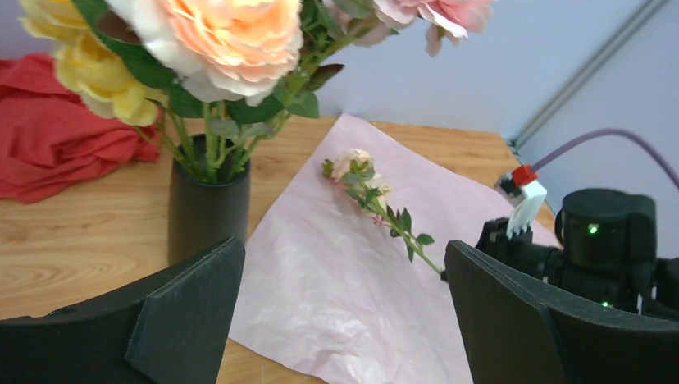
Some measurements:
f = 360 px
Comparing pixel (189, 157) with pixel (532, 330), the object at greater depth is pixel (189, 157).
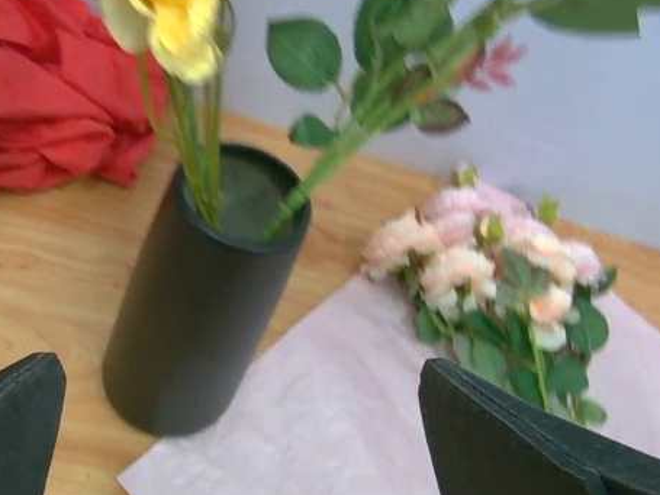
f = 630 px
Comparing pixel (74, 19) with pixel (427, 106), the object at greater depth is pixel (74, 19).
